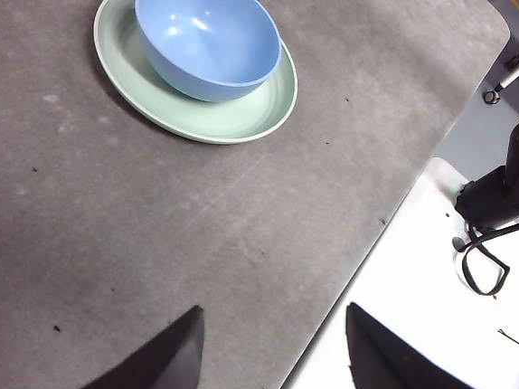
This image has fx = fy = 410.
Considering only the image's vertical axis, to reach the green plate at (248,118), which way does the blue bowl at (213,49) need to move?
down

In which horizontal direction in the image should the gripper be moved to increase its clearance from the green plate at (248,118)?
right

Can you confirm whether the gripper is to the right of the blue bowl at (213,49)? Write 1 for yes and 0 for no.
1

